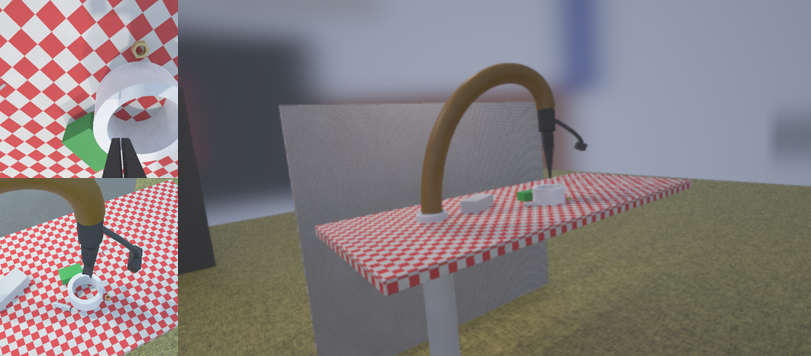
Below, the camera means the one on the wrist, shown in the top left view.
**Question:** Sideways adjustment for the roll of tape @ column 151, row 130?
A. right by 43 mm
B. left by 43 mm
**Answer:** A.

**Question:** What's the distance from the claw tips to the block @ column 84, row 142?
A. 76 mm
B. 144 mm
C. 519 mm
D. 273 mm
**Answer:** A.

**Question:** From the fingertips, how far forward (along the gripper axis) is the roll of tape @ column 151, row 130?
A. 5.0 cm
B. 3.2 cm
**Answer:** A.

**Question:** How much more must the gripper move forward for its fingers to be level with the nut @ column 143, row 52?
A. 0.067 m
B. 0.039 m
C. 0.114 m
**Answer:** A.

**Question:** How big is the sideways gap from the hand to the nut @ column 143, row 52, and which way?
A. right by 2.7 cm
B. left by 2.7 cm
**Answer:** A.

